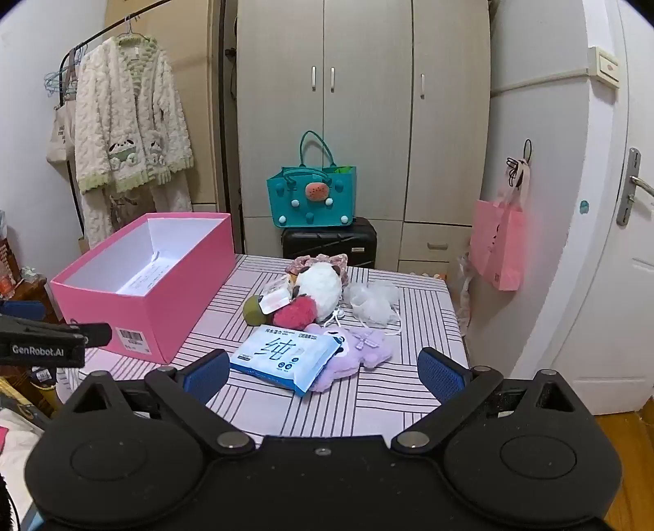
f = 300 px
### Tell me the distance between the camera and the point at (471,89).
Approx. 955 millimeters.

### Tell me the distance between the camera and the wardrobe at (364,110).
Approx. 1053 millimeters.

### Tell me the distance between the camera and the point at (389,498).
Approx. 41 millimeters.

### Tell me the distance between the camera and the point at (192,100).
Approx. 1124 millimeters.

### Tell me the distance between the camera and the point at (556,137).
Approx. 593 millimeters.

